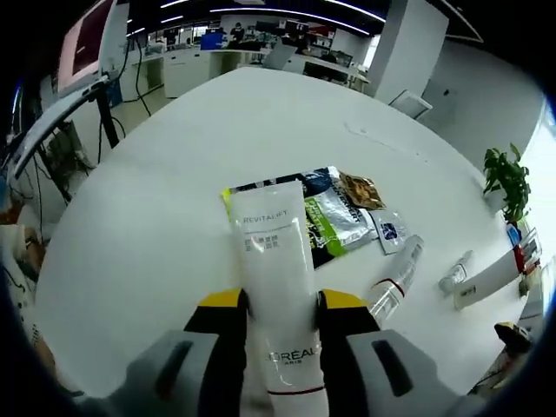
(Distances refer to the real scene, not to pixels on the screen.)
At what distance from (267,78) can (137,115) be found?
92.22 inches

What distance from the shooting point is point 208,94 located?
40.0 cm

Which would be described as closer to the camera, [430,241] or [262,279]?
[262,279]

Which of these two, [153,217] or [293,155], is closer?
[153,217]

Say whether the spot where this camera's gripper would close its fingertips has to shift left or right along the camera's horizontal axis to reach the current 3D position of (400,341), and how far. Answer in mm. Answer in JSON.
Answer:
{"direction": "right", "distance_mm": 50}

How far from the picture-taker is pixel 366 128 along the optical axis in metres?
0.414

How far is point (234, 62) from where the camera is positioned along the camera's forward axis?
1.903 metres

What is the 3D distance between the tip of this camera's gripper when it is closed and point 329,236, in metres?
0.084

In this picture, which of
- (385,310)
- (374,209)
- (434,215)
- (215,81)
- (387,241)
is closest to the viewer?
(385,310)

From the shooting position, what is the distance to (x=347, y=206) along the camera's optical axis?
0.710 feet

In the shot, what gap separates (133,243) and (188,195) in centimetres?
8.6

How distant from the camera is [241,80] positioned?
20.49 inches

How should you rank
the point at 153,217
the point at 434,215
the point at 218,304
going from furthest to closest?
the point at 434,215 > the point at 153,217 > the point at 218,304

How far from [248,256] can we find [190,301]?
0.262 ft

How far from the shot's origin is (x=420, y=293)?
15.9 cm

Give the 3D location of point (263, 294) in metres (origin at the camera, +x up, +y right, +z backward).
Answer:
(-0.050, -0.010, -0.097)

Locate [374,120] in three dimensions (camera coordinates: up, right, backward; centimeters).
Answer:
(27.9, 29.8, -48.4)

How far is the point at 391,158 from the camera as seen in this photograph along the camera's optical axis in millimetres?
339

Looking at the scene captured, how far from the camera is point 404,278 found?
138 mm

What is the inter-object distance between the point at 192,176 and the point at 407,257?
268mm

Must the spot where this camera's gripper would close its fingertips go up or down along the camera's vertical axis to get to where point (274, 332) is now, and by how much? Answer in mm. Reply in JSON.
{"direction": "down", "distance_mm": 24}

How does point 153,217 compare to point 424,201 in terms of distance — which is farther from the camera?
point 424,201

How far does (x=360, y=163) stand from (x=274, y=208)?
0.816 feet

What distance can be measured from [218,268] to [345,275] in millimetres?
121

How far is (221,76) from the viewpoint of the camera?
555mm

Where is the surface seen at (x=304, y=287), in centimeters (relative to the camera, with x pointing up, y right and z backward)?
(-4.5, 1.3, -9.7)

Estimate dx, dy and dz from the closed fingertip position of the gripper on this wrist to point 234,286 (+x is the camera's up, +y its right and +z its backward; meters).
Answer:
(-0.017, -0.037, -0.019)
